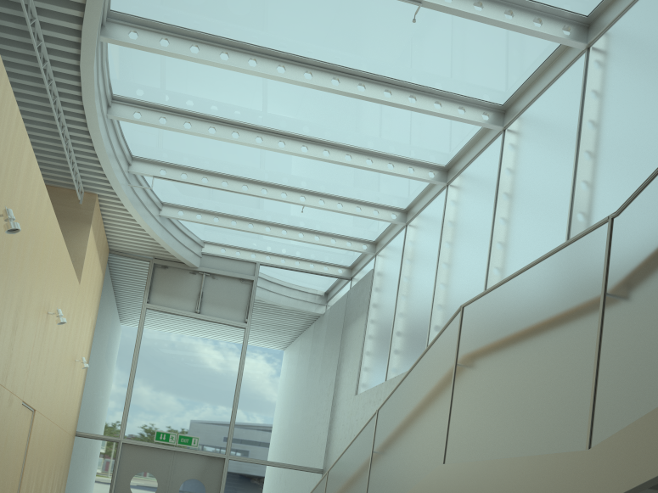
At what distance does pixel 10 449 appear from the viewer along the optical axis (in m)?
7.52

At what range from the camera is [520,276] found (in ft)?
12.6

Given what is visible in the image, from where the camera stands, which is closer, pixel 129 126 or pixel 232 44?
pixel 232 44

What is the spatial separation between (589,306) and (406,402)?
7.47ft

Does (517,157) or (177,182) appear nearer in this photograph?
(517,157)

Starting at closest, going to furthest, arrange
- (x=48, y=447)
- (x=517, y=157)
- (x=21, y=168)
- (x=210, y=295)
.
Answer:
(x=21, y=168), (x=517, y=157), (x=48, y=447), (x=210, y=295)

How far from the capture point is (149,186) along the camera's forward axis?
12.4 m

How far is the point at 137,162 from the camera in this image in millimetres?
11386

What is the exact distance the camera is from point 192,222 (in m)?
13.8

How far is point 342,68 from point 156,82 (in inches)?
89.7

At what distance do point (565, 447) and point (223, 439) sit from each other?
1147 centimetres

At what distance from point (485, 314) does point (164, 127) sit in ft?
21.8

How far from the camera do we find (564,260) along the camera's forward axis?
3423 millimetres

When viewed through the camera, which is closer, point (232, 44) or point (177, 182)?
point (232, 44)

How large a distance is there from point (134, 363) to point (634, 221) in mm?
12015

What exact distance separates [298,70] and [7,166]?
3484mm

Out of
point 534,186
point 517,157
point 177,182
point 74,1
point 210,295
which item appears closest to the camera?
point 74,1

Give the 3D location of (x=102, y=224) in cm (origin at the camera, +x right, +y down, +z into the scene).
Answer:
(-375, -31, 1266)

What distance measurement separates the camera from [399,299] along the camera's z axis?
11.5m

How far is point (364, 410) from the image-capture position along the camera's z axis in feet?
39.0

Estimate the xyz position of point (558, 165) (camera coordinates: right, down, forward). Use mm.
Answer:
(2227, -753, 7340)

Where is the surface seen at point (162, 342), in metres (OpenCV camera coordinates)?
(-3.19, 1.83, 13.98)

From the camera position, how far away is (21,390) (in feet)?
25.4
